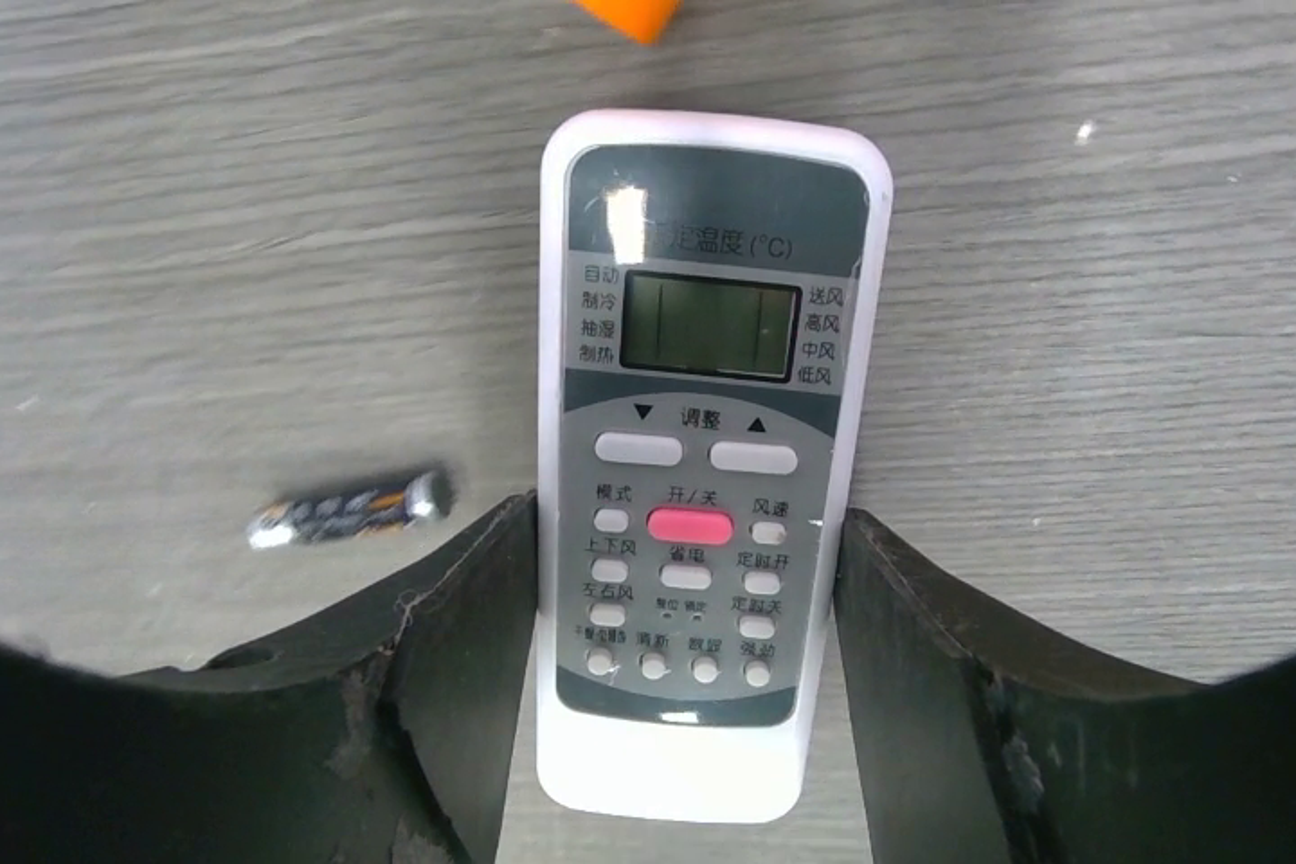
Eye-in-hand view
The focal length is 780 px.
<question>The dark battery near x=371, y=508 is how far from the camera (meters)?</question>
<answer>Roughly 0.160 meters</answer>
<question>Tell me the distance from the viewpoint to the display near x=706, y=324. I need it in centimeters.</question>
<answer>Roughly 12.1 centimeters</answer>
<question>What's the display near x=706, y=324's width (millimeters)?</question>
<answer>Roughly 15 millimeters</answer>
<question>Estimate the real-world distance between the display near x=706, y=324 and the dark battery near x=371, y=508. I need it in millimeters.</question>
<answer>Roughly 86 millimeters</answer>
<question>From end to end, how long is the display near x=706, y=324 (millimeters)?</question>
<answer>Roughly 26 millimeters</answer>
